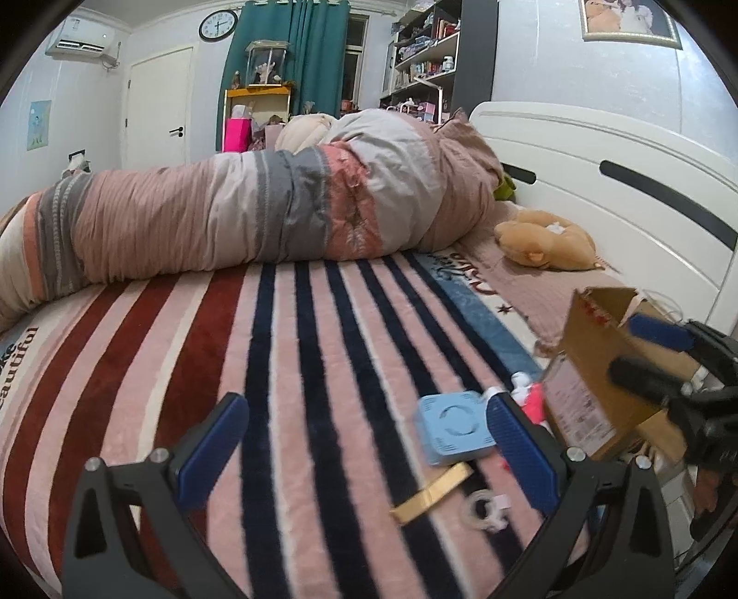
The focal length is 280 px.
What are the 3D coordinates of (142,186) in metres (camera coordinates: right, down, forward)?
(-0.437, -0.245, 0.376)

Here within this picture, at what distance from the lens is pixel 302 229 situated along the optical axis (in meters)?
0.535

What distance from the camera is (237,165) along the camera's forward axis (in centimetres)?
47.6

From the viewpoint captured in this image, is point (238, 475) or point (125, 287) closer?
point (238, 475)

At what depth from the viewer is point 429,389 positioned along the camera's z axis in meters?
0.343

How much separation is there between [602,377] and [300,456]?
0.318 metres

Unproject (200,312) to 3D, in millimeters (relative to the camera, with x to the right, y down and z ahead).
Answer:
(-281, 0, 419)

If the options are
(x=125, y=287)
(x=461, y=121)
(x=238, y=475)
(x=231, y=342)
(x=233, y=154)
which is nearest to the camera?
(x=238, y=475)

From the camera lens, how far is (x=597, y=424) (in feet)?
0.697

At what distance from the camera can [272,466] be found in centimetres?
23.1

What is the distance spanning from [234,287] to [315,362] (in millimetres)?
255

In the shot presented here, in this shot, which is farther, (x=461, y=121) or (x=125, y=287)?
(x=461, y=121)

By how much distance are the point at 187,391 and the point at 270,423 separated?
0.117 m

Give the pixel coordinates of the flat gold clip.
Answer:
(431, 492)

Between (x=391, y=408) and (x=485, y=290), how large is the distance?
386 mm

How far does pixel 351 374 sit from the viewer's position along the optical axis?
35.2 cm

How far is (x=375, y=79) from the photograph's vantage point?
2.149m

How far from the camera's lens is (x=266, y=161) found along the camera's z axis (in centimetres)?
50.6
